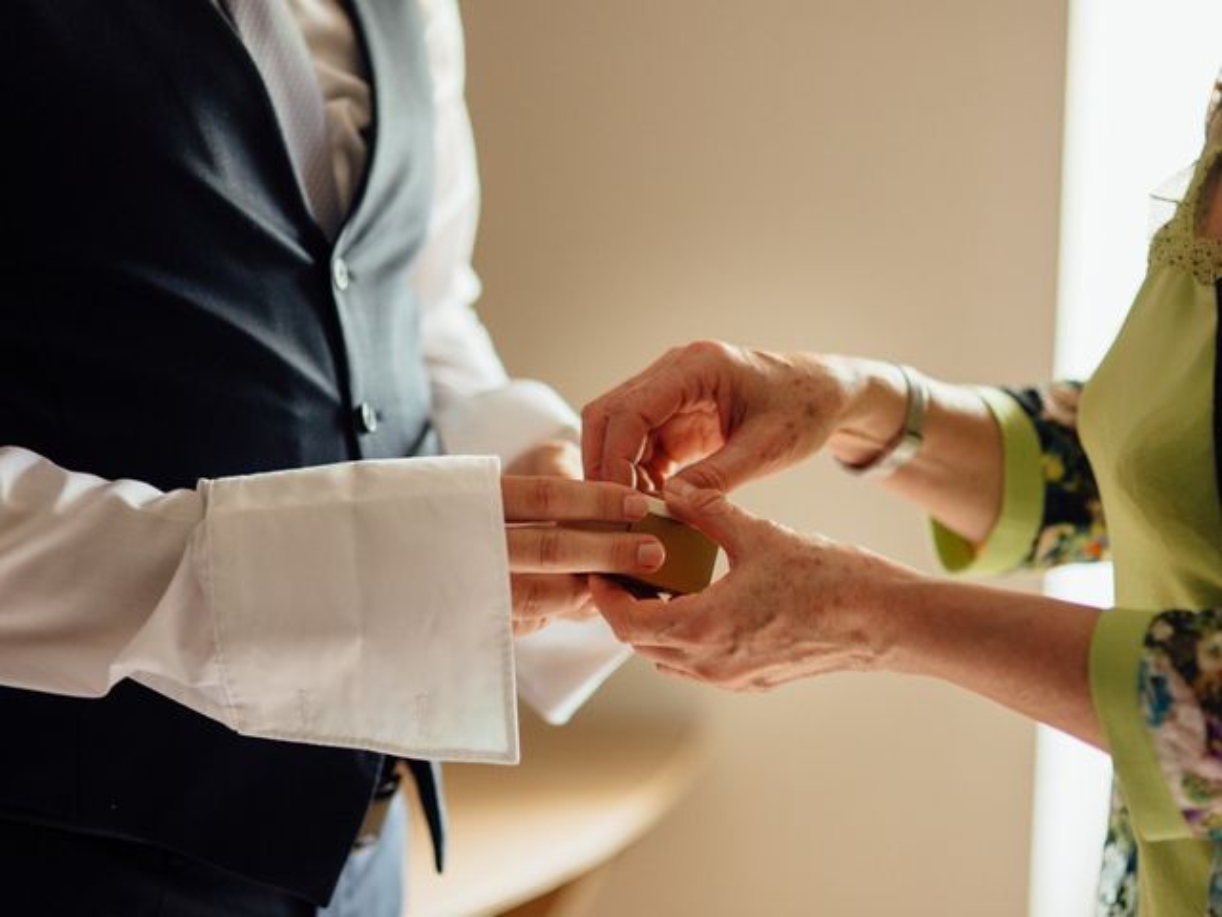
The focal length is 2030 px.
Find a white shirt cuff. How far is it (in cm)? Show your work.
Pixel: (365, 606)
Edges: (205, 491), (514, 702)
Size in the image = √((514 − 205)² + (702 − 491)²) = 374 px
Physical size ≈ 16.5 cm
Depth = focal length × physical size / size in the image = 2030 × 16.5 / 374 = 89.6 cm
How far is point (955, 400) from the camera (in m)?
1.166
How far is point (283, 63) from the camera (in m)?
1.034
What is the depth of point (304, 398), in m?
1.016
